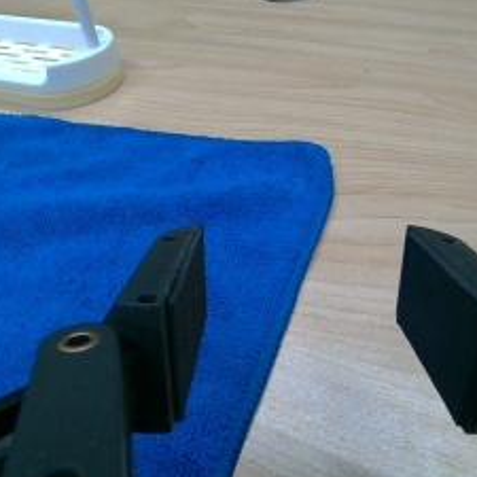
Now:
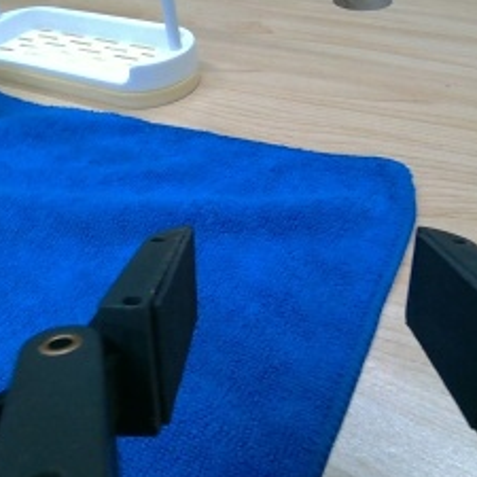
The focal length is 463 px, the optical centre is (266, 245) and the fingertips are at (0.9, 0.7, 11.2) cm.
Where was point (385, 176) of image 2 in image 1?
[304, 158]
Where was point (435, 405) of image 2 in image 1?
[351, 372]
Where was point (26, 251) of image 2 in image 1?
out of view
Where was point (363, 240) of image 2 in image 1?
[282, 221]
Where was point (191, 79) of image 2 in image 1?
[114, 77]
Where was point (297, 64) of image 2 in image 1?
[221, 57]
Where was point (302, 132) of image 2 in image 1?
[224, 122]
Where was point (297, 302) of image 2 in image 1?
[217, 285]
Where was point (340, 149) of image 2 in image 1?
[260, 136]
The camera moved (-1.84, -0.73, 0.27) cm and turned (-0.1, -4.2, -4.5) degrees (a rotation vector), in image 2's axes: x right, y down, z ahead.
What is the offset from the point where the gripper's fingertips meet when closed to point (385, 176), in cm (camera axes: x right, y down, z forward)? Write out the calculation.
Same point in image 1: (304, 158)
Lens distortion: small
With the camera's turn undone = (304, 158) rotated by (0.1, 4.2, 4.5) degrees = (345, 161)
Shift in x = 345 - 385 = -40 px
Pixels from centre = 345 - 266 = 79 px
Depth = (focal length * move right - pixels from centre * move ahead) / shift = (463 * (-1.84) - 79 * 0.27) / (-40) = (-851.92 - 21.33) / (-40) = -873.25 / (-40) = 21.8 cm
Right of the camera = (x - centre x) * depth / focal length = (385 - 266) * 21.8 / 463 = 5.6 cm
Down from the camera = (y - centre y) * depth / focal length = (176 - 245) * 21.8 / 463 = -3.2 cm
From the fingertips = (right, down, depth) - fingertips = (5.6, -3.2, 21.8) - (0.9, 0.7, 11.2) = (4.7, -3.9, 10.6) cm
If I closed now, would that point be between the fingertips? no
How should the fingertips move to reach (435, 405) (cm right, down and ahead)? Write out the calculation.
Same point in image 1: (351, 372)
Lens distortion: small
With the camera's turn undone = (351, 372) rotated by (0.1, 4.2, 4.5) degrees = (376, 381)
Shift in x = 376 - 435 = -59 px
Pixels from centre = 376 - 266 = 110 px
Depth = (focal length * move right - pixels from centre * move ahead) / shift = (463 * (-1.84) - 110 * 0.27) / (-59) = (-851.92 - 29.7) / (-59) = -881.62 / (-59) = 14.9 cm
Right of the camera = (x - centre x) * depth / focal length = (435 - 266) * 14.9 / 463 = 5.4 cm
Down from the camera = (y - centre y) * depth / focal length = (405 - 245) * 14.9 / 463 = 5.1 cm
From the fingertips = (right, down, depth) - fingertips = (5.4, 5.1, 14.9) - (0.9, 0.7, 11.2) = (4.5, 4.4, 3.7) cm
If I closed now, would that point be between the fingertips? no
